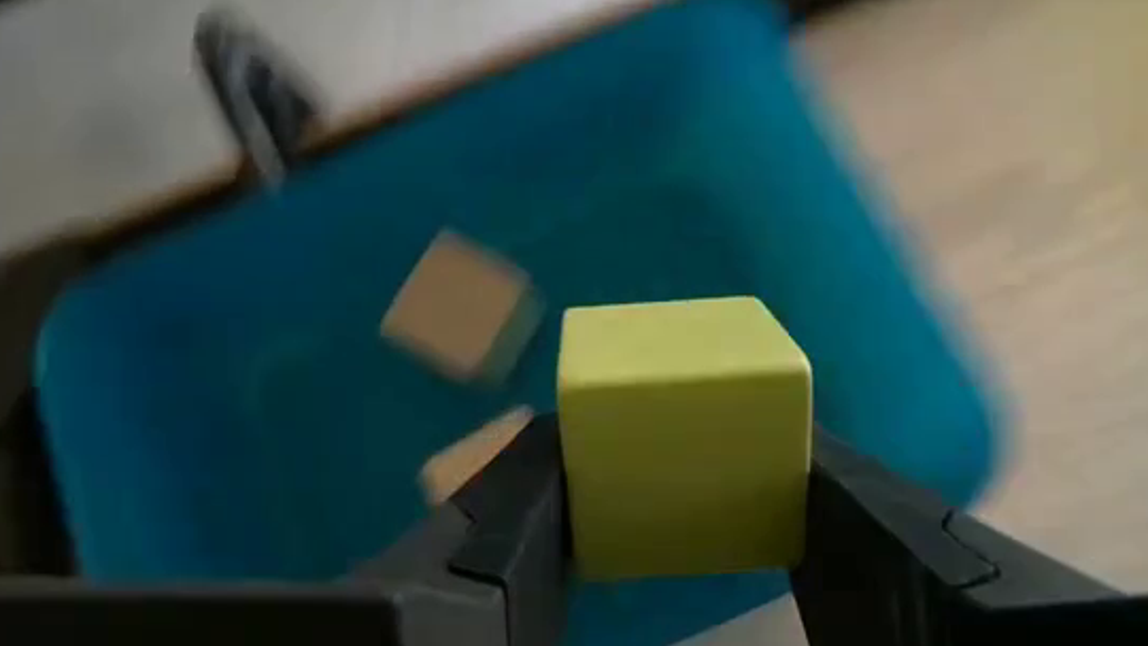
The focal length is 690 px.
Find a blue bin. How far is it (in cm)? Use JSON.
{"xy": [634, 164], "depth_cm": 20.9}
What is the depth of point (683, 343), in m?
0.09
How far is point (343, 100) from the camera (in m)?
0.25
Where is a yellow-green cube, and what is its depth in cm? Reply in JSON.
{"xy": [685, 370], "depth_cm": 7.8}
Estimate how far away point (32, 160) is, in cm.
129.2
